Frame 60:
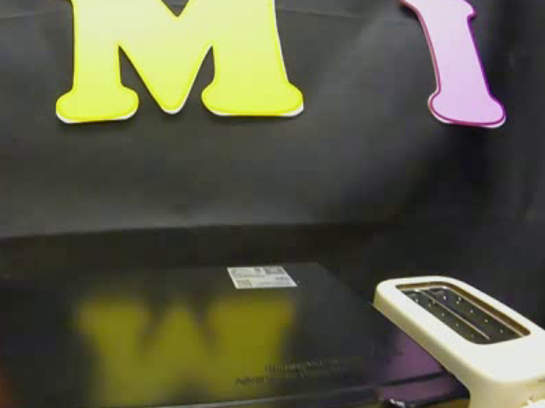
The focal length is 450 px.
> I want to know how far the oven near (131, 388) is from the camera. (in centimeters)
17.1 centimetres
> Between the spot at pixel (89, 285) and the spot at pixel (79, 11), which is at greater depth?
the spot at pixel (79, 11)
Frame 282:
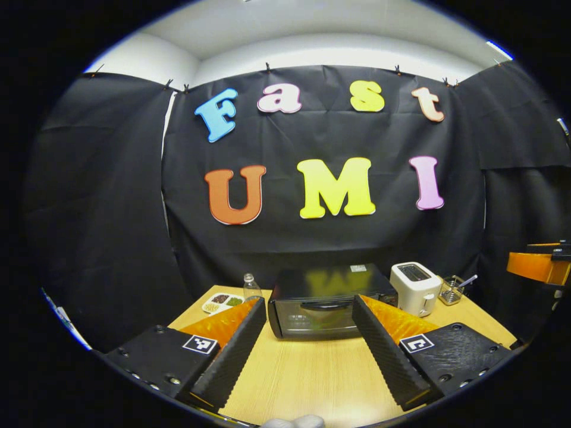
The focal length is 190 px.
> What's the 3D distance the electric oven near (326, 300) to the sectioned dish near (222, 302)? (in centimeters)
47.9 centimetres
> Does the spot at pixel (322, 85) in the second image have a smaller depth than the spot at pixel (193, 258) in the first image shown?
no
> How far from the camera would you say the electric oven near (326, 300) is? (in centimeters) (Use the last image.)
40.6 centimetres
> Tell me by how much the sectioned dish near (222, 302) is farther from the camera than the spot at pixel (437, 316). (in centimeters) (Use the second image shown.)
27.5 centimetres
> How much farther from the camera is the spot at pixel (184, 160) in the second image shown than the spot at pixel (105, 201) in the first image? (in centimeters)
35.0 centimetres
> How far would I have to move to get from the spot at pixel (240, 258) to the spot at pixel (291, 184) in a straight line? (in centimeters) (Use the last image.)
48.5 centimetres
